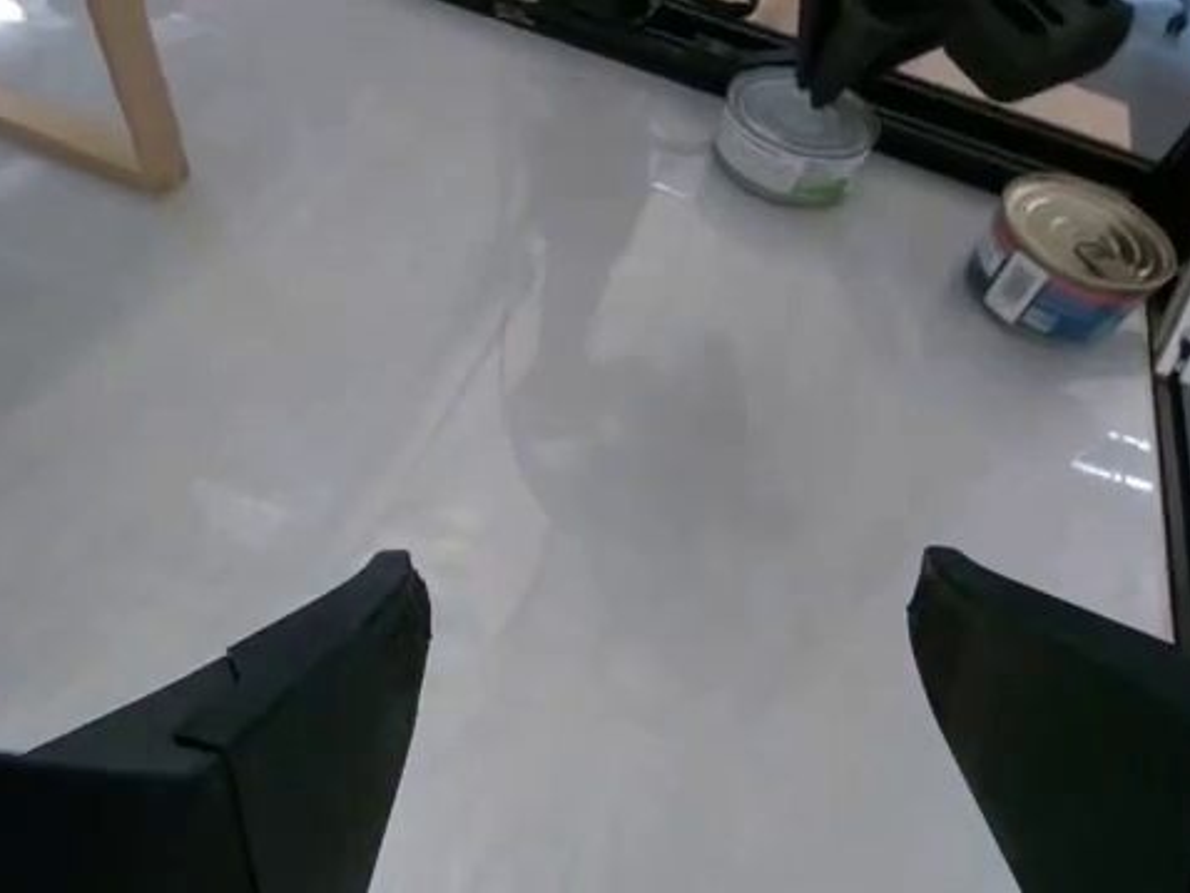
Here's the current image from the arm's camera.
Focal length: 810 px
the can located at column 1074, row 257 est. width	3.0 in
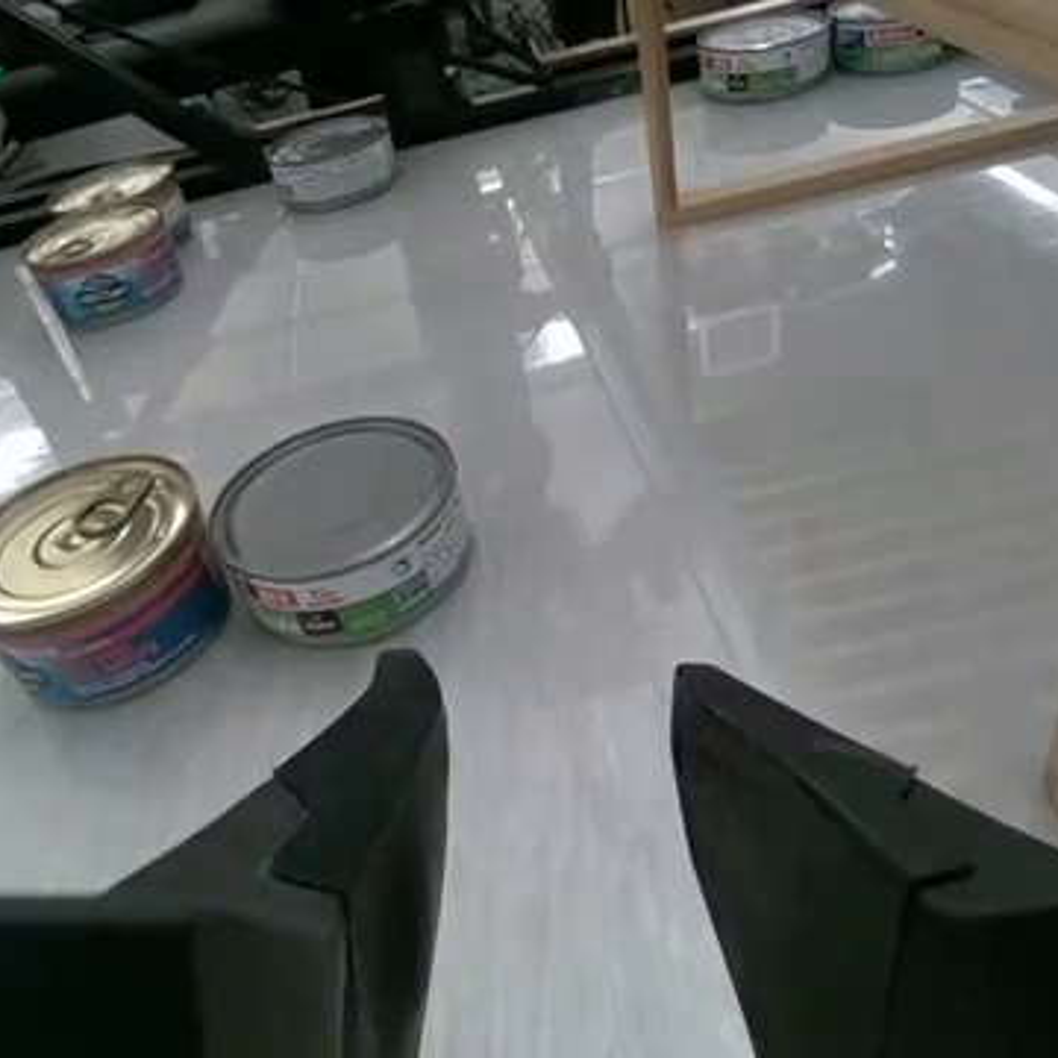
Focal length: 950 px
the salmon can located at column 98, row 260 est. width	3.0 in
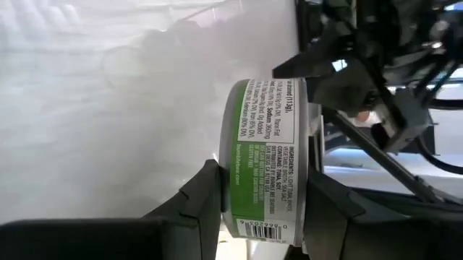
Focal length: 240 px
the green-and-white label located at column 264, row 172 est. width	0.9 in
